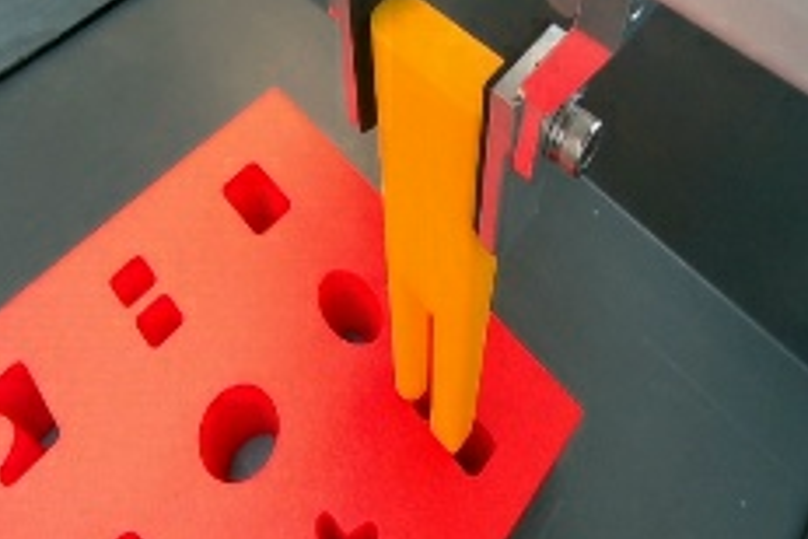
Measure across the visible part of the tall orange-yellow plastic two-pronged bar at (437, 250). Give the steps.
Actual size: about 12.8 cm
Endpoints: (437, 12), (437, 435)
Apparent size = 435 - 12 = 423 px
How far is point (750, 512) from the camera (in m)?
0.281
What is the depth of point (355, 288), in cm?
28.3
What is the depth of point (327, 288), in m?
0.279
